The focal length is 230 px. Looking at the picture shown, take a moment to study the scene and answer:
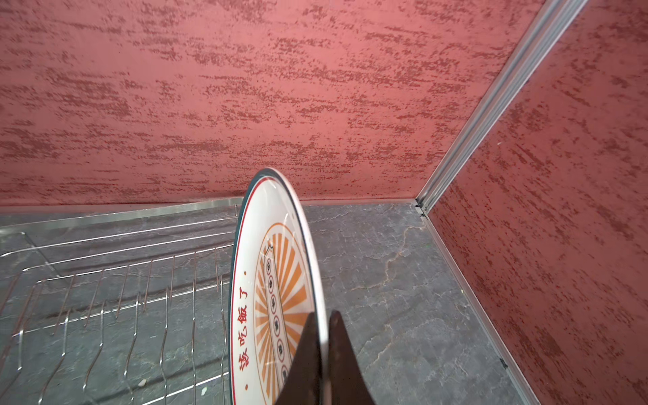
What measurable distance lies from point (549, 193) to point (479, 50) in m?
0.25

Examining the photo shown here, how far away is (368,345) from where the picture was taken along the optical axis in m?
0.35

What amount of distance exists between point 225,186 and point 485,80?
0.53 meters

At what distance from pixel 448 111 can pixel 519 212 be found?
218mm

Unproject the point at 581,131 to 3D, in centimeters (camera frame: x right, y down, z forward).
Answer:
(38.4, -8.9, 33.3)

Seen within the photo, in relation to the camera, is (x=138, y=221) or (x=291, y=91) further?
(x=138, y=221)

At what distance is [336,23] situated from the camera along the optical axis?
304 mm

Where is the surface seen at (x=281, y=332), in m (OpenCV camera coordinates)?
(-0.024, 0.078, 0.140)

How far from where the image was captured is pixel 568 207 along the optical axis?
34.8 centimetres

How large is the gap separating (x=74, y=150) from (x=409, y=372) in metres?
0.61

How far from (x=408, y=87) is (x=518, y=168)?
0.25 metres

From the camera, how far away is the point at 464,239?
0.53 m

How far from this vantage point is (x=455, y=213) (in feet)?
1.81

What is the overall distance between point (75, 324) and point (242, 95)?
371 millimetres

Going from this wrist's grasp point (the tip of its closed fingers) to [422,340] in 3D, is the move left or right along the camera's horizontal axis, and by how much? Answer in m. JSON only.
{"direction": "right", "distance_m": 0.168}

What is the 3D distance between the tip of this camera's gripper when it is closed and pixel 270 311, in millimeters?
77

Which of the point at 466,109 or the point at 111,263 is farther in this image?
the point at 466,109

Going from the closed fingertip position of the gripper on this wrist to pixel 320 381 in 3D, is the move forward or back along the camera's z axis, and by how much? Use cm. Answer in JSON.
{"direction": "back", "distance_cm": 2.3}

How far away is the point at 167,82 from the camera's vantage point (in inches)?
12.33

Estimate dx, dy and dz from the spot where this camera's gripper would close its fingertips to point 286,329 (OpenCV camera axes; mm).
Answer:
(-19, 23, 40)

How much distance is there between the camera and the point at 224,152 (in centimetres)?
40.8

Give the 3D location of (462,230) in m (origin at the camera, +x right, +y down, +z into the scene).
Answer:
(0.334, 0.074, 0.532)

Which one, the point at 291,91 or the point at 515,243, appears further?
the point at 515,243

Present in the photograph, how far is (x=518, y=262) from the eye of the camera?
0.42 m

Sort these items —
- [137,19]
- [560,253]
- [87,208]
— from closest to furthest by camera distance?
[137,19] → [560,253] → [87,208]

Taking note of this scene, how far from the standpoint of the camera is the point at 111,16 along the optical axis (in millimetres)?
256

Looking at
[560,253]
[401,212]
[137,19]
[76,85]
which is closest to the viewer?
[137,19]
